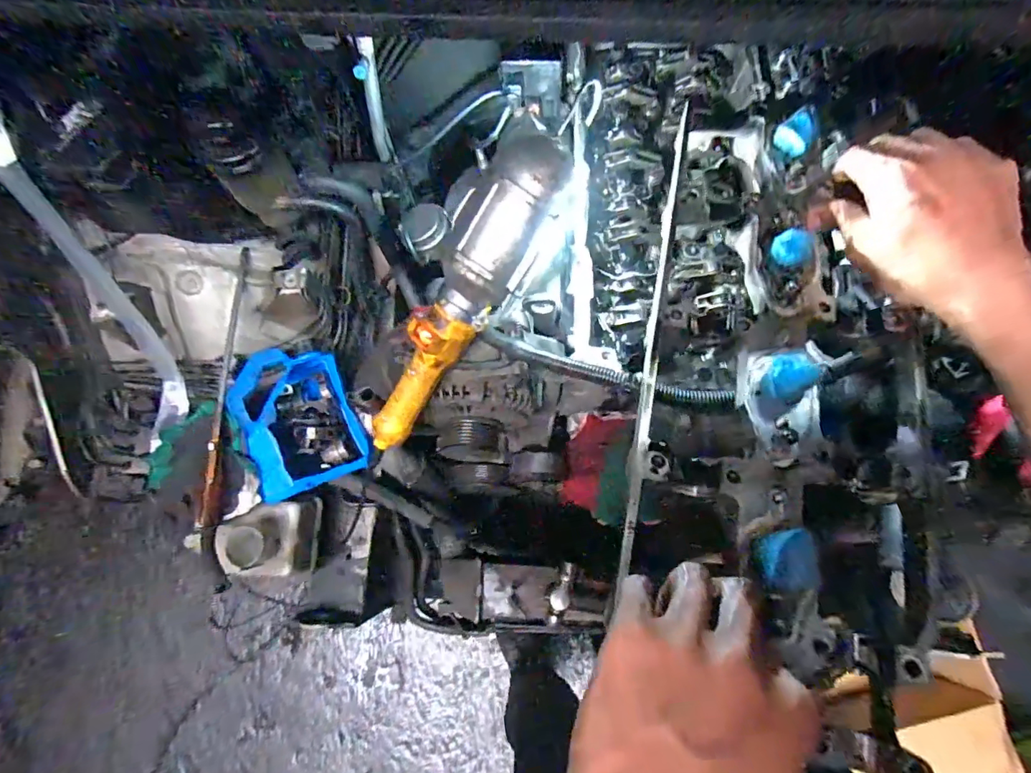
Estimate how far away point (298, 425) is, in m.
0.70
